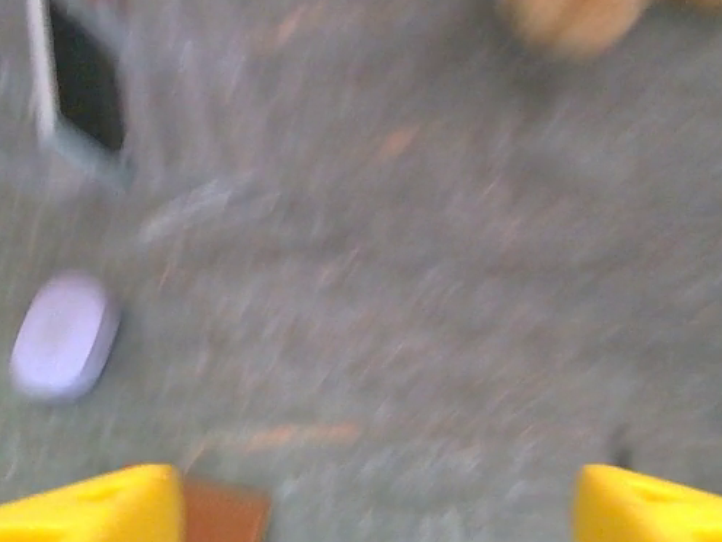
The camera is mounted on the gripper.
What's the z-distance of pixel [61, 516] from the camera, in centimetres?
Approximately 7.3 centimetres

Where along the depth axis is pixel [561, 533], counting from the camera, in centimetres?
Approximately 26.1 centimetres

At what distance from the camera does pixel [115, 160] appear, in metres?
Approximately 0.280 metres

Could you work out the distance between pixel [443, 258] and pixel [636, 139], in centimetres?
Approximately 13.6 centimetres

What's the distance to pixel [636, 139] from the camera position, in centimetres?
Approximately 32.7 centimetres

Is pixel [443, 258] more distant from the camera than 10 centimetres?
Yes

